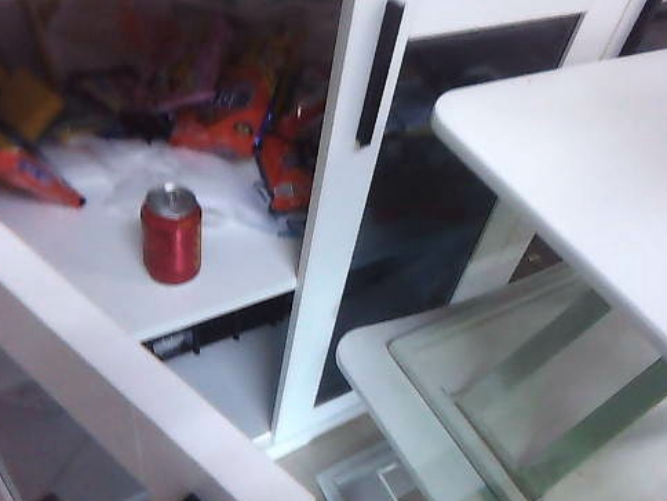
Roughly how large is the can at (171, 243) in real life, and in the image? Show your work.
Actual size ≈ 12.0 cm
Edges: (171, 184), (171, 285)
Apparent size = 285 − 184 = 101 px
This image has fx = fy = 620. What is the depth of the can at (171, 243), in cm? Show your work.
Distance = focal length × actual size / apparent size = 620 × 12.0 / 101 = 73.7 cm
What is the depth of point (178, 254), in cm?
71.2
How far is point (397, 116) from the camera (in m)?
0.657
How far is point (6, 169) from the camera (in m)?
0.684
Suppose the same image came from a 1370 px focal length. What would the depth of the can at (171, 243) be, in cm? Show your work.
Distance = focal length × actual size / apparent size = 1370 × 12.0 / 101 = 162.8 cm
